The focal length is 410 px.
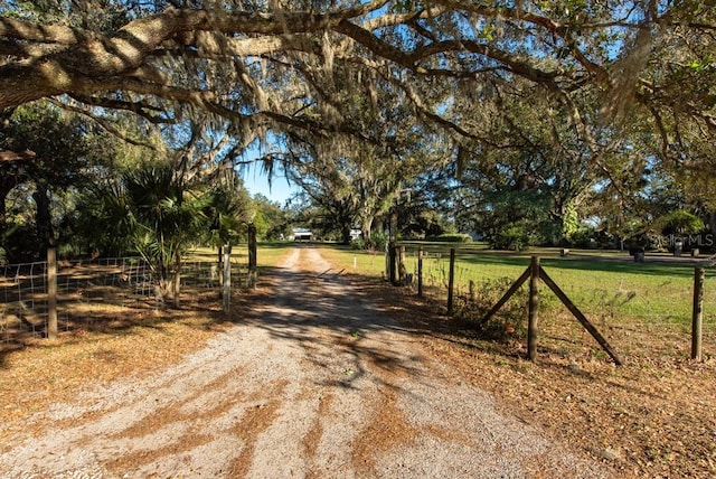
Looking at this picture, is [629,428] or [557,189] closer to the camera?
[629,428]

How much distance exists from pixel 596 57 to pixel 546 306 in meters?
4.59

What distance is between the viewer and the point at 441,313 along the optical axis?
8078 millimetres

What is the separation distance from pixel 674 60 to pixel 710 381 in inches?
179

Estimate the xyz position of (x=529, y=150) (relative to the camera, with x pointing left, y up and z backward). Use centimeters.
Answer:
(-342, 177, -823)

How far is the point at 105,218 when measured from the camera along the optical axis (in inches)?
304

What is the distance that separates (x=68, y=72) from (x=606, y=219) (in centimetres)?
813

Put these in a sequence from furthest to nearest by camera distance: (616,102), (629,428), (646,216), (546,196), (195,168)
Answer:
(546,196), (195,168), (646,216), (616,102), (629,428)

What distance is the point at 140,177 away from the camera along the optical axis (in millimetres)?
8039

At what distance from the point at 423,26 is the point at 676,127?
4.19 m

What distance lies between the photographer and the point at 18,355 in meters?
5.18

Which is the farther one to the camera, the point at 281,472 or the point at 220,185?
the point at 220,185

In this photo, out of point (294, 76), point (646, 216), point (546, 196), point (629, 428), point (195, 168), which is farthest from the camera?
point (546, 196)

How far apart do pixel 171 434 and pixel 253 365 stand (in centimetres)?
175

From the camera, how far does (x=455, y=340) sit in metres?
6.20

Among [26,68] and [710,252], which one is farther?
[710,252]

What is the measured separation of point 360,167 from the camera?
1034 cm

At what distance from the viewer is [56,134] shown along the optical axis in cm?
1312

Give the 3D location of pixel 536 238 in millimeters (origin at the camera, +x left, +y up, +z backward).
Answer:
(-13765, 43, -31891)

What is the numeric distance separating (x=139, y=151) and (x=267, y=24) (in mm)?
15120

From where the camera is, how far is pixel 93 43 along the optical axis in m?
4.26

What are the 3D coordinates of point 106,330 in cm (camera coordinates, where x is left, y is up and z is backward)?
(393, -143, -646)

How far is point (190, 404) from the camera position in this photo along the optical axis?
3.93 m
